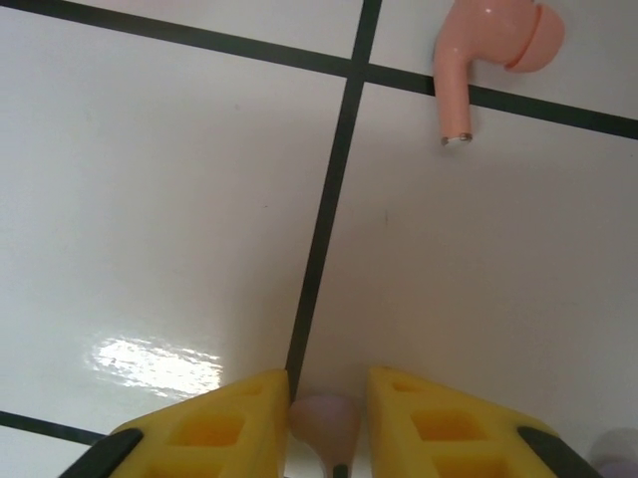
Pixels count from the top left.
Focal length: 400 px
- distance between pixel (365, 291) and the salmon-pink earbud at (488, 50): 55 millimeters
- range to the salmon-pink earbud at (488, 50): 75 millimeters
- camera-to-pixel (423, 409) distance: 70 millimeters
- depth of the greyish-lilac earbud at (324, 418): 88 millimeters
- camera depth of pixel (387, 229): 89 millimeters
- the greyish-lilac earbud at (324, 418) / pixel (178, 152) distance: 68 millimeters
